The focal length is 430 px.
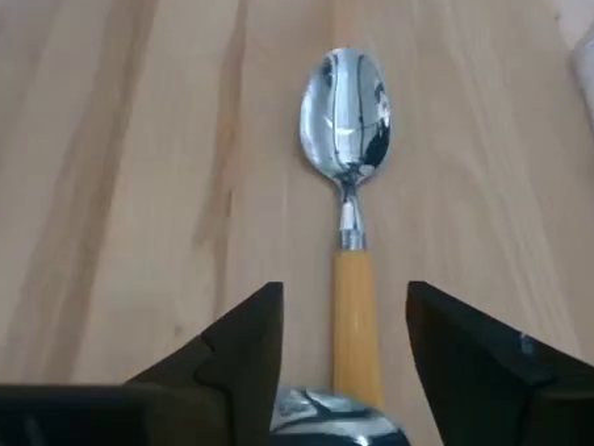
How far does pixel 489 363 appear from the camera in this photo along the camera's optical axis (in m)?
0.066

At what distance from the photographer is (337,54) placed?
18.5 cm

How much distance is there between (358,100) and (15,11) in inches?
7.01

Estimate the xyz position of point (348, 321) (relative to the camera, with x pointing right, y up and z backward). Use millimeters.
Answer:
(18, -35, -149)

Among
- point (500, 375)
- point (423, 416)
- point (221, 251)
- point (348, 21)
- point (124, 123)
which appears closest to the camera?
point (500, 375)

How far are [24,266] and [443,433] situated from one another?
0.150 meters

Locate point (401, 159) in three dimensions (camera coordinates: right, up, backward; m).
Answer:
(0.047, 0.029, -0.191)

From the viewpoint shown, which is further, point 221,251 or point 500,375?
point 221,251

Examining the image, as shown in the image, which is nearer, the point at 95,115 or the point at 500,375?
the point at 500,375

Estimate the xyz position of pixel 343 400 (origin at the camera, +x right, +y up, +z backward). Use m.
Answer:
(0.014, -0.054, -0.129)

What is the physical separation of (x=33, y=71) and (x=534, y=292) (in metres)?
0.239

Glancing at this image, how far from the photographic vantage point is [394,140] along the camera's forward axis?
7.70 inches

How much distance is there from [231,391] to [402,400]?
105 mm

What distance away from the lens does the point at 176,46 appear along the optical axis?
0.210m

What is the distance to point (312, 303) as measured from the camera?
158 mm

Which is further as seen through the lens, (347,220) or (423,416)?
(347,220)

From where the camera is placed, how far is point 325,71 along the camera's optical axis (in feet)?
0.597

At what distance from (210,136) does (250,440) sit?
0.142 m

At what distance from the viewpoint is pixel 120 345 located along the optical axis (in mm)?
146

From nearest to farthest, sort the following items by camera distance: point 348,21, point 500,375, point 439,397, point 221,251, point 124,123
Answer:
point 500,375
point 439,397
point 221,251
point 124,123
point 348,21

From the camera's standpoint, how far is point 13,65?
197 mm

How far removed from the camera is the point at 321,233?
6.74 inches

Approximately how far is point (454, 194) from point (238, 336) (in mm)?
140
